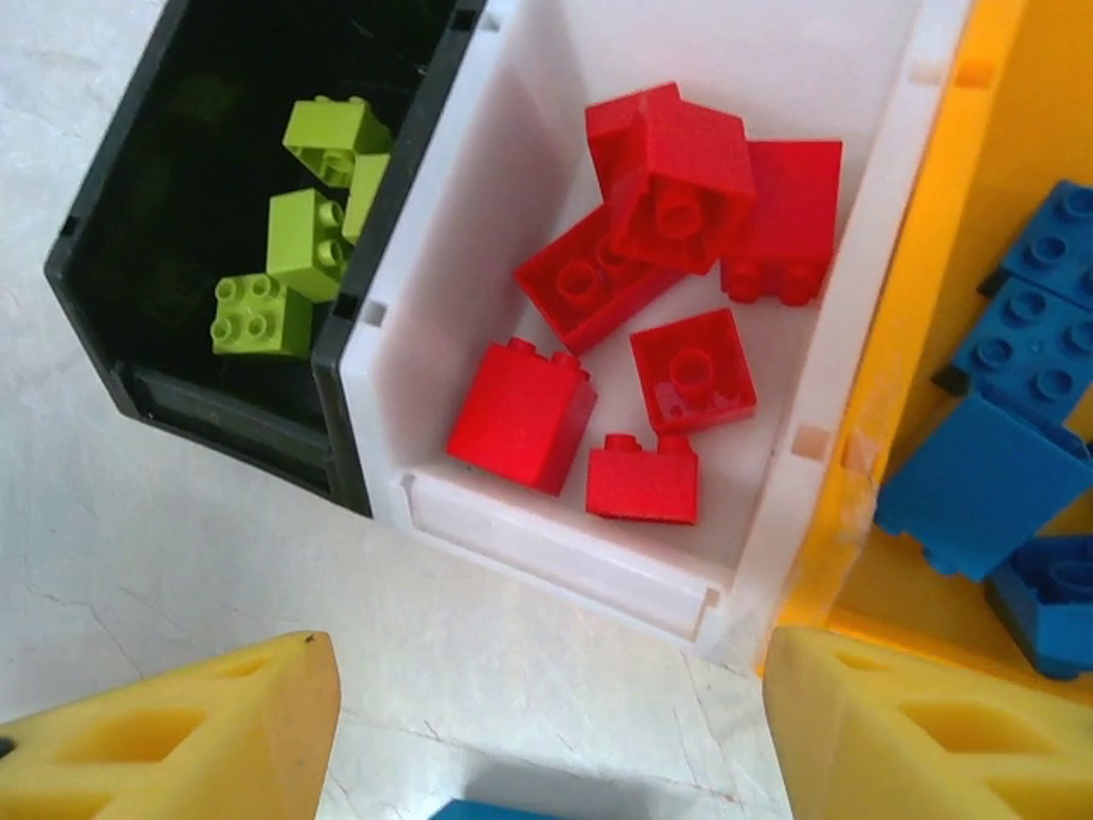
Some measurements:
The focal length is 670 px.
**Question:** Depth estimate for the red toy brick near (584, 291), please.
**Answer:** I'd say 225 millimeters.

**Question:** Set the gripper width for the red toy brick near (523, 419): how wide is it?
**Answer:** 39 millimeters

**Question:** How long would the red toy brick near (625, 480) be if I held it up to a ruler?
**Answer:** Best guess, 31 millimeters.

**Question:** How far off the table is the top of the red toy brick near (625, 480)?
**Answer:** Its top is 35 millimeters up.

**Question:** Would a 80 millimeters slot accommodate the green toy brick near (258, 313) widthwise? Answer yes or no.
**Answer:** Yes.

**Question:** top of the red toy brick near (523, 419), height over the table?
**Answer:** Its top is 35 millimeters up.

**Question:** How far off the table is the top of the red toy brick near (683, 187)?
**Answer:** Its top is 64 millimeters up.

